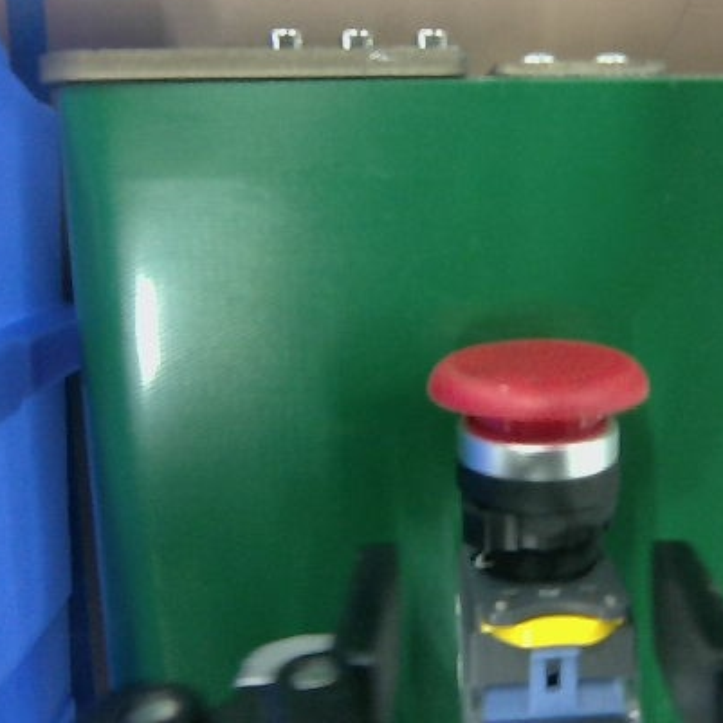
Along the gripper's own axes, the red button at (x=534, y=381) is offset from the fingertips by 1 mm to the right, 45 mm up and 16 mm back.
